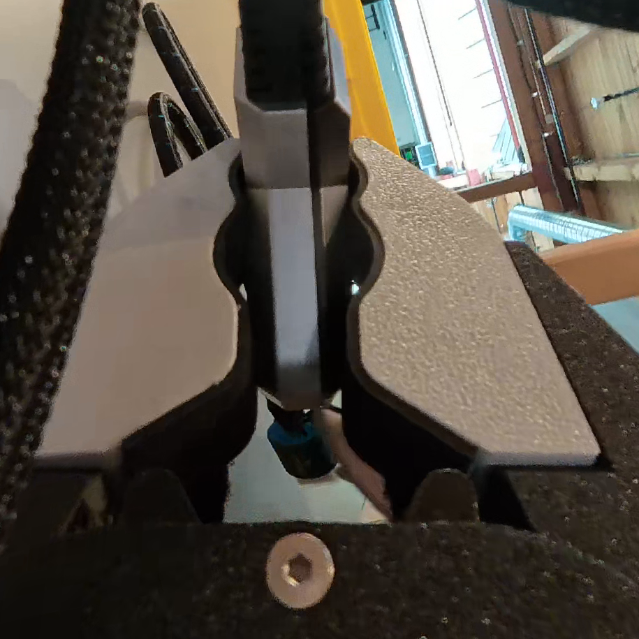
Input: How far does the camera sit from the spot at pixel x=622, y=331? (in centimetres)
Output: 476.5 centimetres
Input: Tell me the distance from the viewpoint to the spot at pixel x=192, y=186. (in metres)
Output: 0.104 metres
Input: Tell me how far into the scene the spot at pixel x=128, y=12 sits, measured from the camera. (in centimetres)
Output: 5.1 centimetres
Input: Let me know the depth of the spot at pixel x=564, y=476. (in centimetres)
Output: 6.8 centimetres
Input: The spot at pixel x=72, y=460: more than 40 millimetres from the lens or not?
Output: yep
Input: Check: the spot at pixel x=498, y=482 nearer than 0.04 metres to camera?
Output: nope
